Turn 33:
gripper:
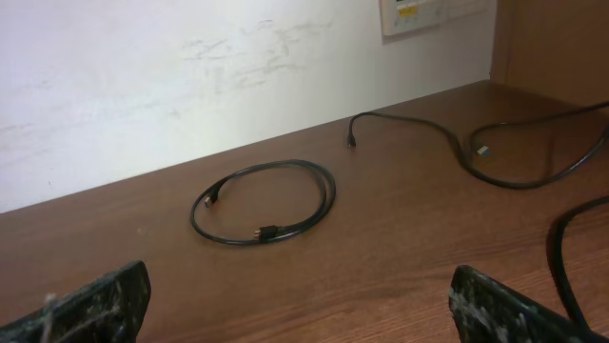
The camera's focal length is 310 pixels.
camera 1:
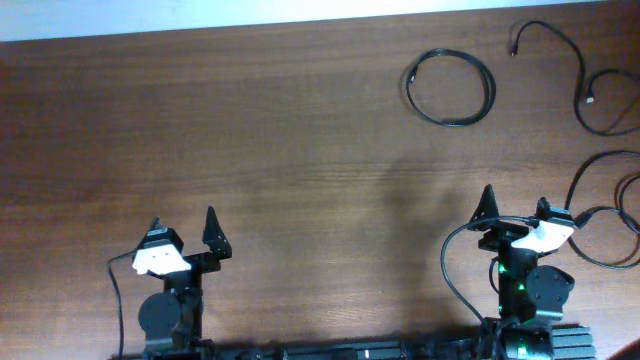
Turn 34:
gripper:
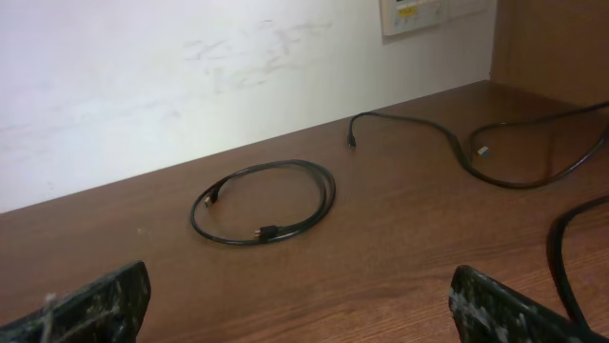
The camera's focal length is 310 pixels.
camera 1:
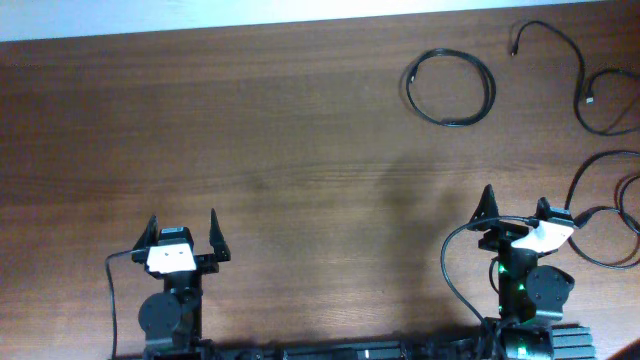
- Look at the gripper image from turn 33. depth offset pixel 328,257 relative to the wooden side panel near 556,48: -19.7cm
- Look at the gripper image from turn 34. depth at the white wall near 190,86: 55.1cm
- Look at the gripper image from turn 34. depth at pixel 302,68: 57.9cm
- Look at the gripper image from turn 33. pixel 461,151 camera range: 44.9cm
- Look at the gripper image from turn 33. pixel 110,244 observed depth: 42.7cm
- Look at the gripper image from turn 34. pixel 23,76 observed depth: 49.1cm
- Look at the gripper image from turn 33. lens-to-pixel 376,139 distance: 53.8cm
